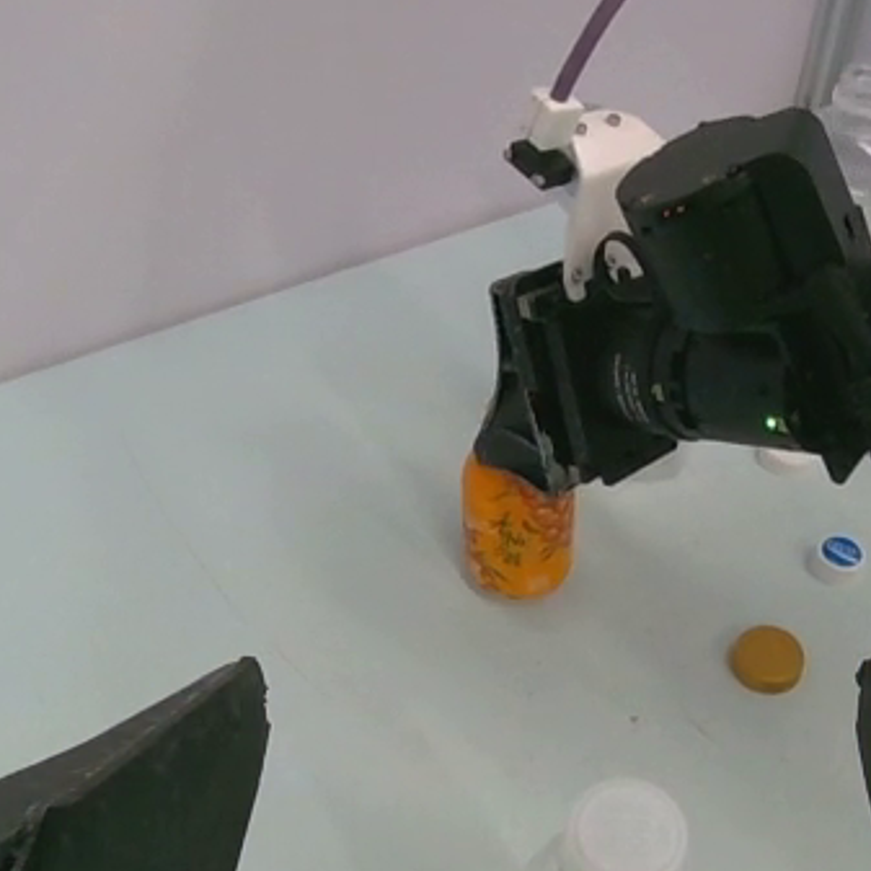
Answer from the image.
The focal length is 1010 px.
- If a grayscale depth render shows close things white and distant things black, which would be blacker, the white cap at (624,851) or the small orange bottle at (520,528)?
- The small orange bottle
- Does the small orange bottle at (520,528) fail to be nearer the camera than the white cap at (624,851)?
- Yes
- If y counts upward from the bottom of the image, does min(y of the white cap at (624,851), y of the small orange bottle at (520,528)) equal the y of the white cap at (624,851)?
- Yes
